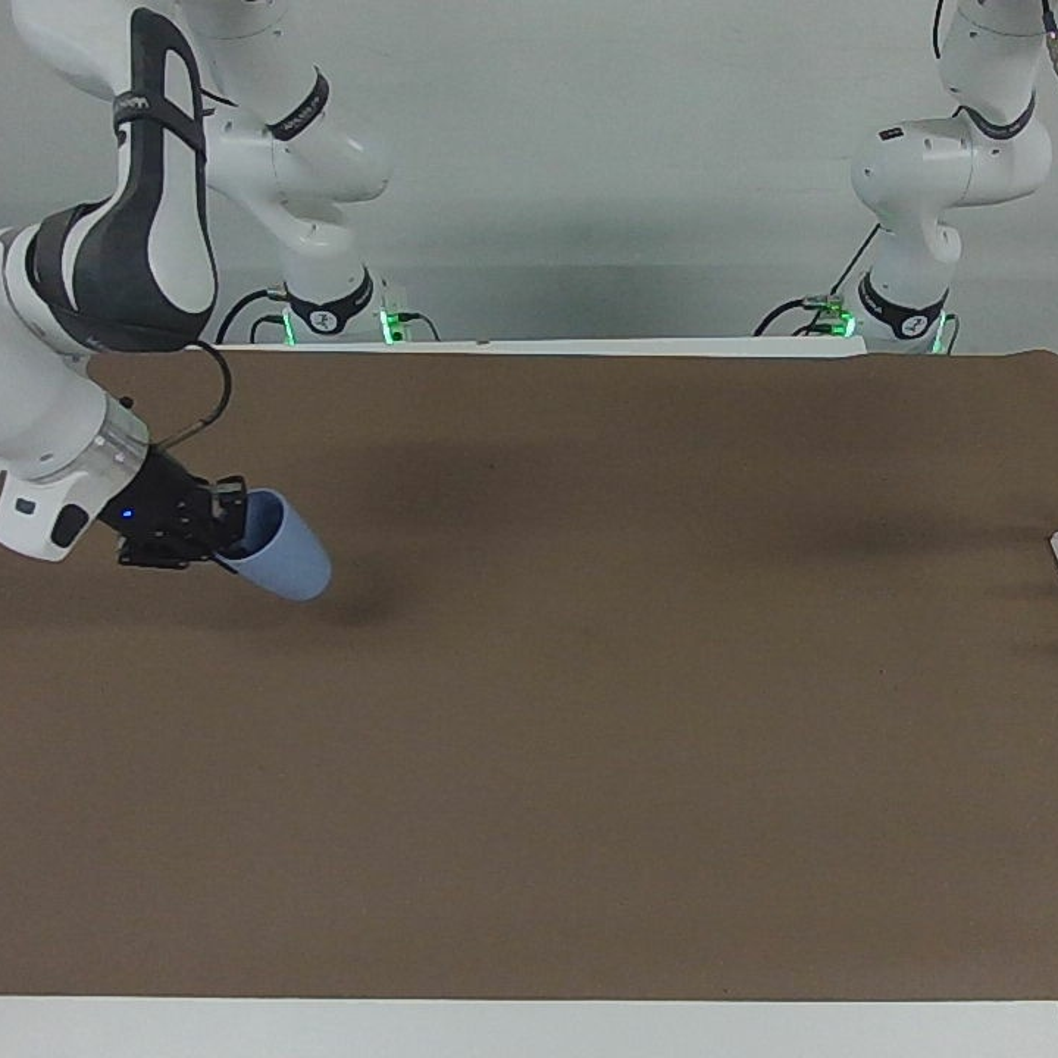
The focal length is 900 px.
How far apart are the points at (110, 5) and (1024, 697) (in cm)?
101.3
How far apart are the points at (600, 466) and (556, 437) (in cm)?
7.2
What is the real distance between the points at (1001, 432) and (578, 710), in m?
0.664
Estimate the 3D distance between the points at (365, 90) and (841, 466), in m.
1.071
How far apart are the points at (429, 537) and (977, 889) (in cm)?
68.0
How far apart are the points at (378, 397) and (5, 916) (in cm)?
68.9
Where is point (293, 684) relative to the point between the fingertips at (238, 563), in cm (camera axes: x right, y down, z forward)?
2.1, 13.0, 8.8
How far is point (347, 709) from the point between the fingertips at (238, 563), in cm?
18.9
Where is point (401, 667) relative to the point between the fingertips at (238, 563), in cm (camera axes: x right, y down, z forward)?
13.2, 11.5, 10.2
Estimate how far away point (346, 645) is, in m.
0.976
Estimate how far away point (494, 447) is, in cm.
114.3
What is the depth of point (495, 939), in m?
0.808
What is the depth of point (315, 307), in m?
1.270
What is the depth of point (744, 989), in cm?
78.7
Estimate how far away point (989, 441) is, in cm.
115.8
